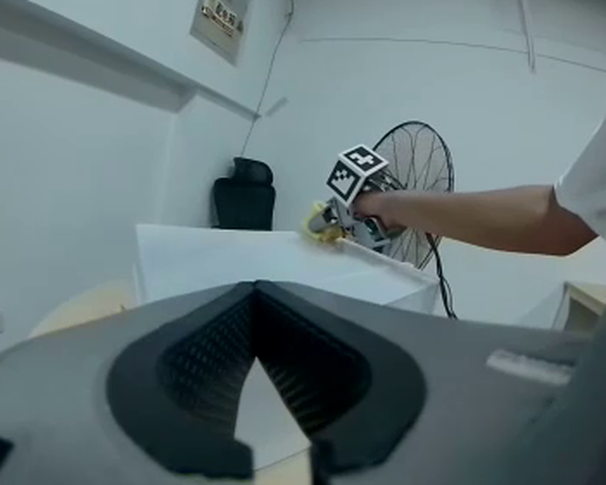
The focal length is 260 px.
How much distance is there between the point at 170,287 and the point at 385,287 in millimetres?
288

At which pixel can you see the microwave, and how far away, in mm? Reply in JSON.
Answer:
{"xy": [242, 247], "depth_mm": 433}

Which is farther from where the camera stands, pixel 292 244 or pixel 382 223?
pixel 292 244

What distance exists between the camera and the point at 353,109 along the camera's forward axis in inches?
61.93

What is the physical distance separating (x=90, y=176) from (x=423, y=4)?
7.374ft

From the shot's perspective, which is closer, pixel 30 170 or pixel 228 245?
pixel 228 245

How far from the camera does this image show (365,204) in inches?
17.79

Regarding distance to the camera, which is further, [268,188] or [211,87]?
[268,188]

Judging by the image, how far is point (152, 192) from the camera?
117.7 centimetres

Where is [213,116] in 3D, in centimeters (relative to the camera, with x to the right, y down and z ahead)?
(-48.9, -68.6, 126.5)

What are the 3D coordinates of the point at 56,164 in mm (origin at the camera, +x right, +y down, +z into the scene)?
(-893, -223, 666)

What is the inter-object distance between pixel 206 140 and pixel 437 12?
176.7cm

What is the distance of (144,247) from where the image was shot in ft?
1.041

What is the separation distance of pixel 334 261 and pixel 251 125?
4.900 ft

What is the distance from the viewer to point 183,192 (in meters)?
1.269

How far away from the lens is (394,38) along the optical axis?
1.386 metres

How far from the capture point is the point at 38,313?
30.47 inches

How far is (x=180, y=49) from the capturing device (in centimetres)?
82.5
